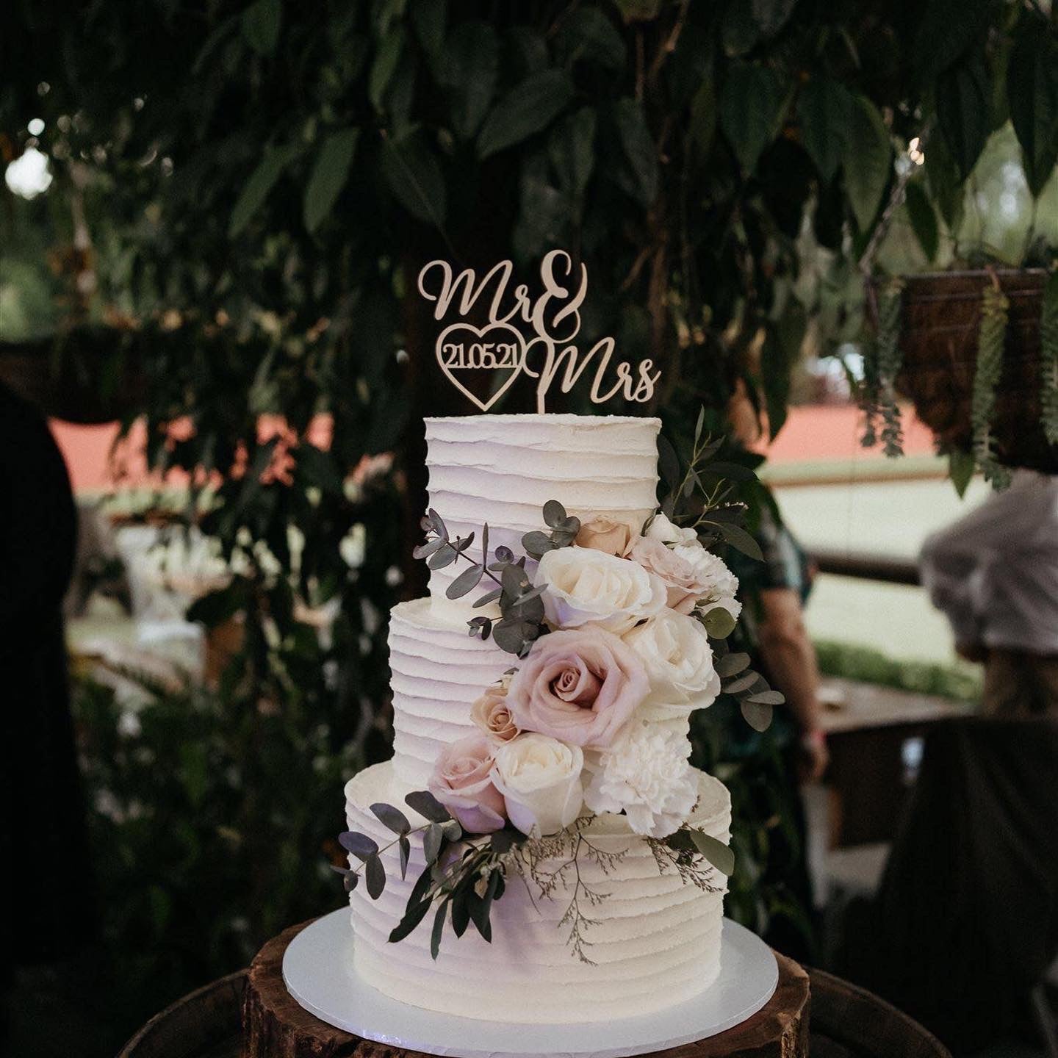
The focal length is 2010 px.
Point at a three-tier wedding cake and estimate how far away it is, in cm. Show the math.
Position in the image: (548, 736)
Edges: (531, 1020), (565, 415)
Size in pixels = √((565 - 531)² + (1020 - 415)²) = 606 px
Physical size ≈ 38.2 cm
Distance = focal length · physical size / size in pixels = 2010 · 38.2 / 606 = 126.7 cm
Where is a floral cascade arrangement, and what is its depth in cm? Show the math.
Position in the image: (580, 704)
Edges: (436, 954), (719, 442)
Size in pixels = √((719 - 436)² + (954 - 442)²) = 585 px
Physical size ≈ 36.1 cm
Distance = focal length · physical size / size in pixels = 2010 · 36.1 / 585 = 124.0 cm
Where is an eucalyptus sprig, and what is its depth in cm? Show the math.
Position in the image: (502, 576)
Edges: (423, 519), (546, 627)
Size in pixels = √((546 - 423)² + (627 - 519)²) = 164 px
Physical size ≈ 10.3 cm
Distance = focal length · physical size / size in pixels = 2010 · 10.3 / 164 = 126.2 cm
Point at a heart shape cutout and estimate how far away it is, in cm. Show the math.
Position in the image: (480, 357)
Edges: (436, 346), (523, 365)
Size in pixels = √((523 - 436)² + (365 - 346)²) = 89 px
Physical size ≈ 6.1 cm
Distance = focal length · physical size / size in pixels = 2010 · 6.1 / 89 = 137.8 cm
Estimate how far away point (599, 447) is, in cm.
131.6
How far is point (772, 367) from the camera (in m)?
1.779
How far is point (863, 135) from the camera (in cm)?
148.8
